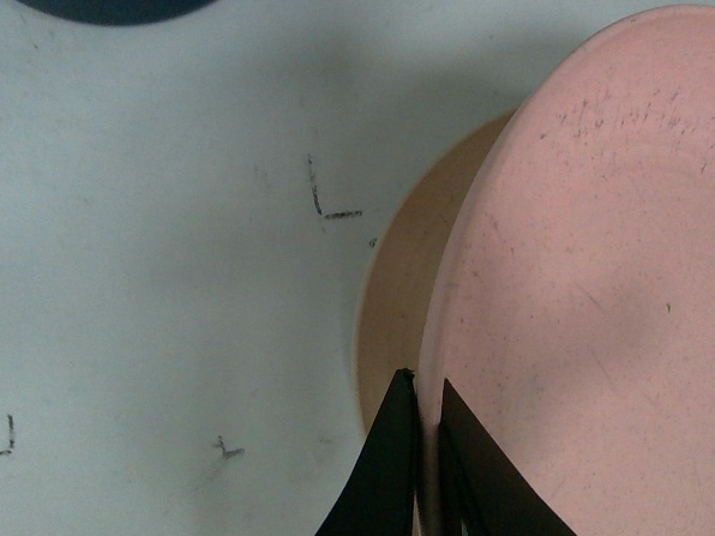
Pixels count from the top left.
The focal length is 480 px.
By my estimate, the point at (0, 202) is 20.0 centimeters from the camera.
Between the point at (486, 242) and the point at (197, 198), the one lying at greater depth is the point at (197, 198).
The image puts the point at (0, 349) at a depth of 19.2 centimeters.
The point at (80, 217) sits 20.2 centimeters from the camera.
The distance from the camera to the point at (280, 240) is 20.7 centimeters.
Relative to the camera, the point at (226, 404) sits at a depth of 19.5 centimeters.
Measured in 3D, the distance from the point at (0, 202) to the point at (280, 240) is 11.6 centimeters.
